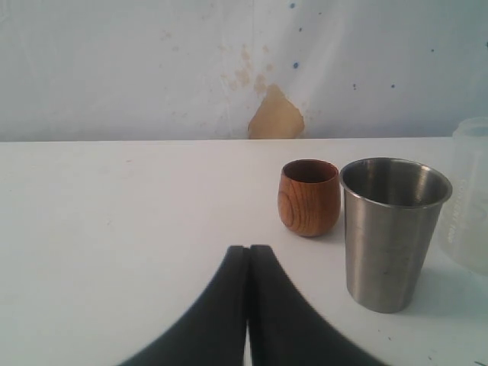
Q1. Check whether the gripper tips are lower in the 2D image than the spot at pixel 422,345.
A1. No.

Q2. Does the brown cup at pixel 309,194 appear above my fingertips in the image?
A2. Yes.

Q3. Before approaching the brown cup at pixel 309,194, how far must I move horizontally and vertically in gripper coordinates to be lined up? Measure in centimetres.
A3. Move the gripper 7.0 centimetres right and 9.8 centimetres down.

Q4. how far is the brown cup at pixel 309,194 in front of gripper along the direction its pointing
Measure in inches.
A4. 10.5 inches along the approach axis.

